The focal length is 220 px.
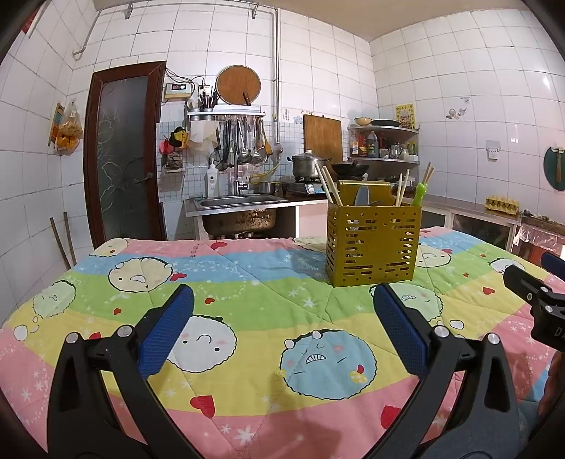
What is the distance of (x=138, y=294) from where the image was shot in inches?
10.97

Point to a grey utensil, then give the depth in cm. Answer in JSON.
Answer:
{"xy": [361, 195], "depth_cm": 36.4}

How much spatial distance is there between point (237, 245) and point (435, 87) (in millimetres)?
2335

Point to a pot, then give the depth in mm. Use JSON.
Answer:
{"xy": [305, 166], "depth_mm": 1467}

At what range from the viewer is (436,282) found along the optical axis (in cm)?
30.1

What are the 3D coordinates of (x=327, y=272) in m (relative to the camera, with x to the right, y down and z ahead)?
(0.080, 0.083, 0.375)

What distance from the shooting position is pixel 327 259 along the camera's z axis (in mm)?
381

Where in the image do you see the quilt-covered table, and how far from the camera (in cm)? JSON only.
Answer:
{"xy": [247, 293], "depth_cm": 31.3}

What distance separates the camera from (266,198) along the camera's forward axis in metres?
1.407

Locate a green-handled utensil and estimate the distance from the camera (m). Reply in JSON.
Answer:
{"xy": [419, 192], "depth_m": 0.298}

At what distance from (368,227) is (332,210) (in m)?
0.062

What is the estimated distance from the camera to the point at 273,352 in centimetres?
19.9

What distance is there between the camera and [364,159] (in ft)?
6.447

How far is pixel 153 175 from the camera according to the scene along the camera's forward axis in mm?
1363

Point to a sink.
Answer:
(239, 203)

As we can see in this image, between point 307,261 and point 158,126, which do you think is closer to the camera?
point 307,261

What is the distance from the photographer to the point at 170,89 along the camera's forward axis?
1.219 m

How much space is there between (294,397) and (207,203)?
1.261 meters

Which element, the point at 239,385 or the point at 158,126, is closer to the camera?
the point at 239,385

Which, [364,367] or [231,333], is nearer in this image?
[364,367]

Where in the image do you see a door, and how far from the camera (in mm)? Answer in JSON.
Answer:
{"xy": [122, 154], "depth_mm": 1224}

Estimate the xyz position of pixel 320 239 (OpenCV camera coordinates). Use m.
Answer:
(0.092, 0.035, 0.530)

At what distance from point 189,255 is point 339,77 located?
7.507 ft
